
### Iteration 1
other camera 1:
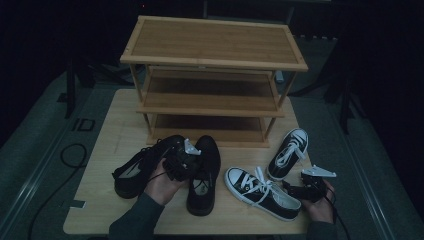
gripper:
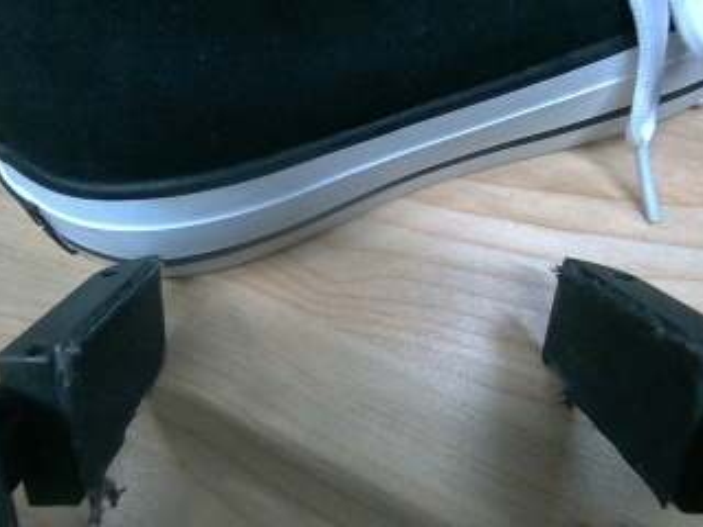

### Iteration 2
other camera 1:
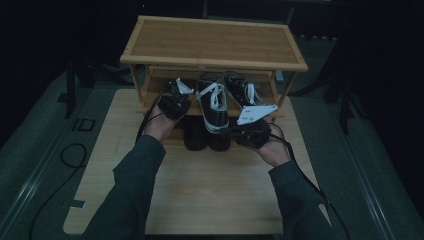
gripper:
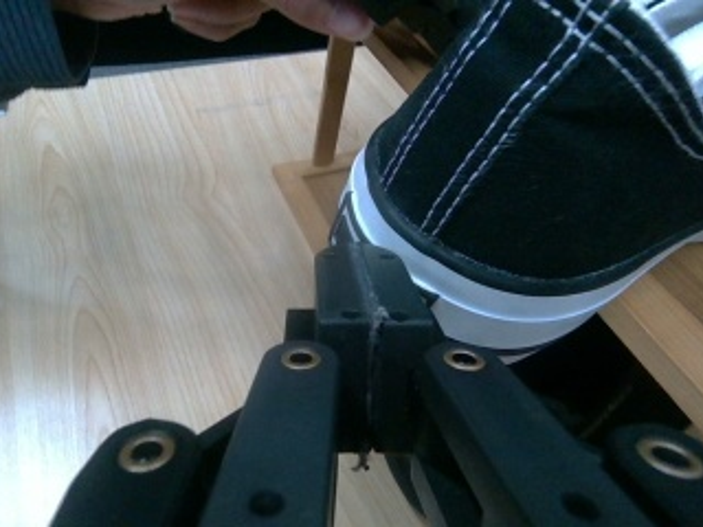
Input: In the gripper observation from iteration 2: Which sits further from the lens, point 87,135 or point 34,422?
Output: point 87,135
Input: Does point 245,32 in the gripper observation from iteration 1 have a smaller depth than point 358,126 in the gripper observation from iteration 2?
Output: Yes
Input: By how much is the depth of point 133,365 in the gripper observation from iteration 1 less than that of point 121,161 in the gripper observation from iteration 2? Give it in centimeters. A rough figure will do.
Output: 33
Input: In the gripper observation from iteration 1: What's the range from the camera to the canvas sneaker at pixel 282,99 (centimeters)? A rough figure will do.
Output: 8
